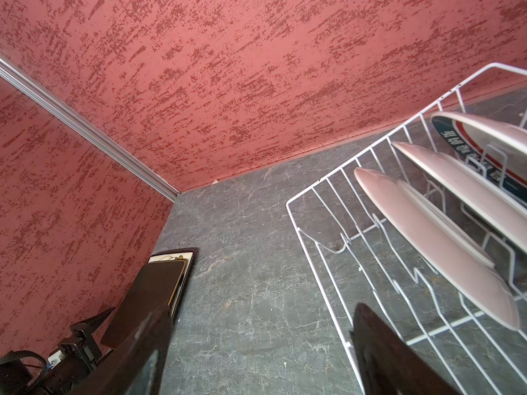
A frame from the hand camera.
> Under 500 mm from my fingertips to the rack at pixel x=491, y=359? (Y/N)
Y
